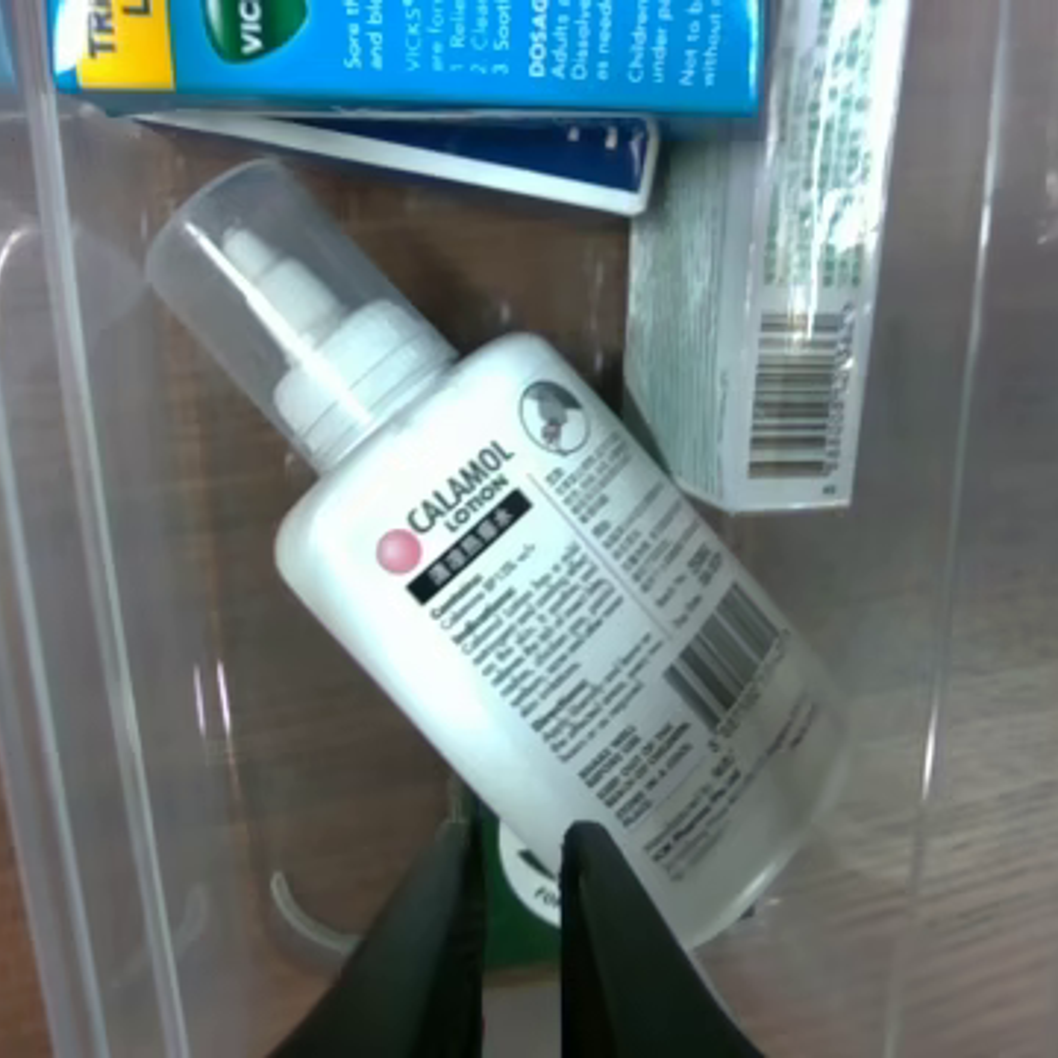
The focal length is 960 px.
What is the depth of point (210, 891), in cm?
20.6
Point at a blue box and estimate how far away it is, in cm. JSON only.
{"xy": [650, 57], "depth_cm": 11.0}
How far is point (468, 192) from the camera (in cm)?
18.1
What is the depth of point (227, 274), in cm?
14.9
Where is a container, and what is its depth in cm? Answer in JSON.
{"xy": [213, 759], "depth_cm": 19.8}
